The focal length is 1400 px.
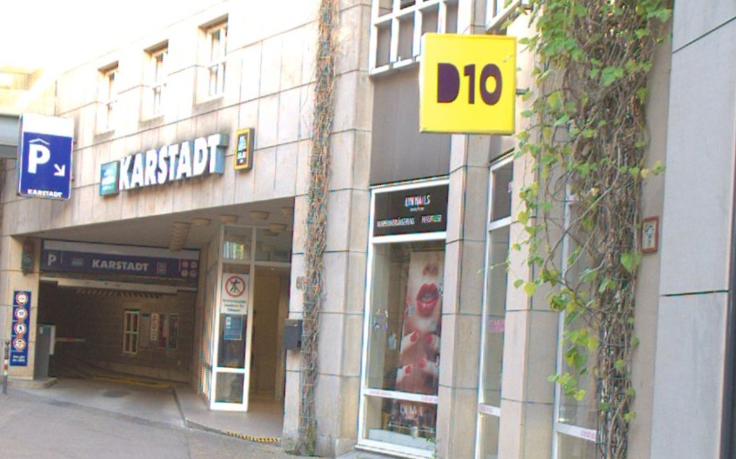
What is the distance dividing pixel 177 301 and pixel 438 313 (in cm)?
1967

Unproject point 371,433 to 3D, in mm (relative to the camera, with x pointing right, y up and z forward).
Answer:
(52, -2444, 17626)

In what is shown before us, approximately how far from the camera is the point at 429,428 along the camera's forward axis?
54.2 feet

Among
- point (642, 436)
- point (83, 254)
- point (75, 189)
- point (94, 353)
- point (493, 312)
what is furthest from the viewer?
point (94, 353)

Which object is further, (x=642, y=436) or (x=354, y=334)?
(x=354, y=334)

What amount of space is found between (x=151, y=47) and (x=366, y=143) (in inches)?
306

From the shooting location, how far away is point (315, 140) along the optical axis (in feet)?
60.0

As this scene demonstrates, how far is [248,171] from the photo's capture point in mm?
20417

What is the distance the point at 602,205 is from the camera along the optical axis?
29.3 feet

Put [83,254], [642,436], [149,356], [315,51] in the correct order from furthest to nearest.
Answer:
[149,356] > [83,254] > [315,51] > [642,436]

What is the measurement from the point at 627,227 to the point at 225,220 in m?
14.0

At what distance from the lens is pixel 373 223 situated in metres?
17.7

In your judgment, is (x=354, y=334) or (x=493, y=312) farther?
(x=354, y=334)

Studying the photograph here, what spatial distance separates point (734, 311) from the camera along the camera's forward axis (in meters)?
7.42

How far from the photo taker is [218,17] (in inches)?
860

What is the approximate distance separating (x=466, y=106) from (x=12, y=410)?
565 inches

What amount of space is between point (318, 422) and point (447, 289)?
3.13 m

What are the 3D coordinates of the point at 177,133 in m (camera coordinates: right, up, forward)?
(-3.09, 1.49, 22.85)

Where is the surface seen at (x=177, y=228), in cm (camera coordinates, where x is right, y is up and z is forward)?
(-333, 2, 2455)

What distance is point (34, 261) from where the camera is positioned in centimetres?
3098

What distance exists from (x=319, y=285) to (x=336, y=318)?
1.72 feet

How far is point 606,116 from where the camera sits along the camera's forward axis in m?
9.12
